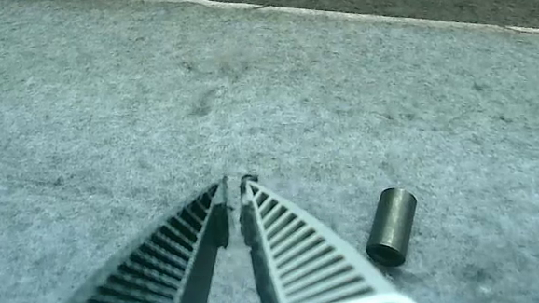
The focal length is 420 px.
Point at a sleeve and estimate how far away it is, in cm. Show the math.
Location: (392, 226)
Opposite edges: (382, 265), (401, 189)
Span in the image = sqrt((401 - 382)^2 + (265 - 189)^2) = 78 px
Actual span: about 3.9 cm
Distance = focal length * actual span / span in the image = 420 * 3.9 / 78 = 21.0 cm
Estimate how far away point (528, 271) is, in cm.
19.6
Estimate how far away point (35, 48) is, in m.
0.316
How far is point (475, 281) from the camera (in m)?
0.194
